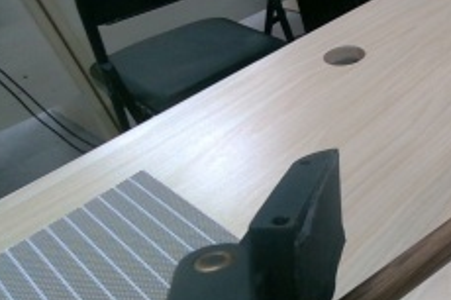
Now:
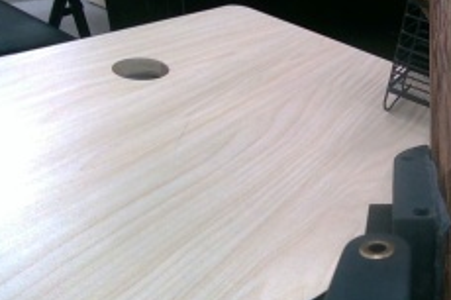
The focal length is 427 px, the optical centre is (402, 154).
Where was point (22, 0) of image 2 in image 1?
[245, 17]
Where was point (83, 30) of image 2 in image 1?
[287, 33]
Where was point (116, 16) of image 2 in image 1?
[307, 18]
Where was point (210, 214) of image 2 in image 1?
[422, 173]
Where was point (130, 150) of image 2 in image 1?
[350, 124]
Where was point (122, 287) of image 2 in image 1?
[366, 233]
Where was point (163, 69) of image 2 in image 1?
[360, 53]
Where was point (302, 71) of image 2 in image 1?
out of view
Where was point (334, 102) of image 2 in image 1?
out of view
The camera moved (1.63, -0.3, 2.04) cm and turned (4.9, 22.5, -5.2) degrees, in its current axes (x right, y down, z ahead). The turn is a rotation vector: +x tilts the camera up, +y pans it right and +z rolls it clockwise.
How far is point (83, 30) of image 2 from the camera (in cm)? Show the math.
Same point in image 1: (287, 33)
Lens distortion: too large to triangulate
Depth ≈ 93.6 cm
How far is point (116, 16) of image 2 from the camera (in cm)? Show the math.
Same point in image 1: (307, 18)
Lens distortion: small
With the camera's turn undone = (307, 18) rotated by (-4.9, -22.5, 5.2) degrees = (123, 19)
Shift in x = 123 − 116 = 7 px, too small to triangulate
Depth ≈ 130.3 cm
